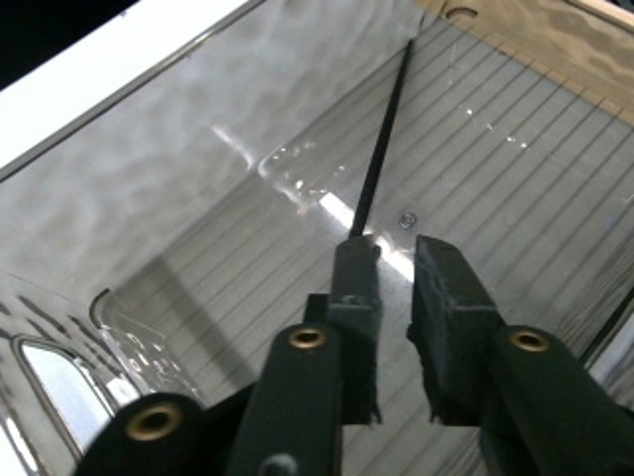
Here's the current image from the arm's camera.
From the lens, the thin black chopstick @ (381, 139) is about 21.1 cm away.
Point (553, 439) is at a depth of 4.8 cm.
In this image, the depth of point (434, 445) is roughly 15.1 cm.
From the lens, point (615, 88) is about 19.7 cm away.
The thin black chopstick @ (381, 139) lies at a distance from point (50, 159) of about 13.7 cm.
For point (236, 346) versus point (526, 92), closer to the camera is point (236, 346).
